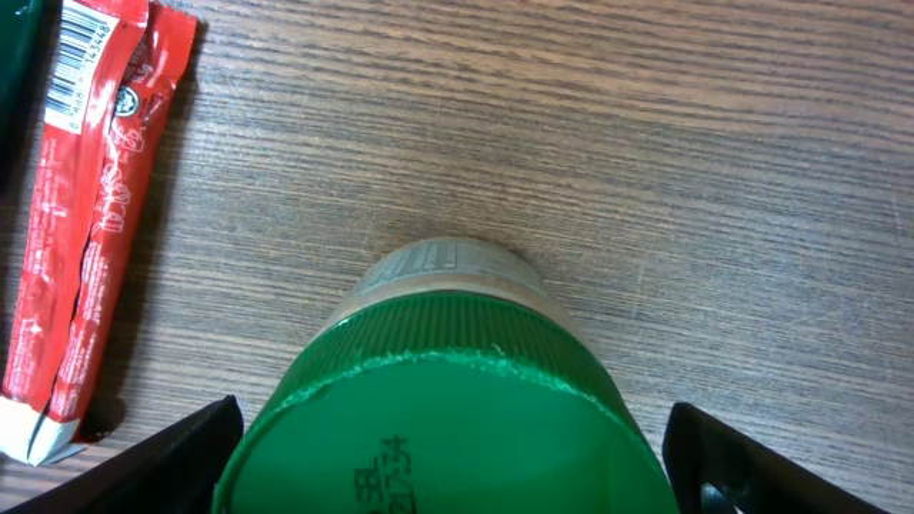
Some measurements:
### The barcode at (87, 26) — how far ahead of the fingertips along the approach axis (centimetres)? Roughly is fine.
6 centimetres

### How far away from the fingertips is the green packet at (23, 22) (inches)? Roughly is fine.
6 inches

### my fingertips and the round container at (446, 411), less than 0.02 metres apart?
Nope

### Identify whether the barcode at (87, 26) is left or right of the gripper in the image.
Left

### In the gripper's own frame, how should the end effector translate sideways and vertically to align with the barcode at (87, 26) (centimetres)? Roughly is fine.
10 centimetres left; 8 centimetres up

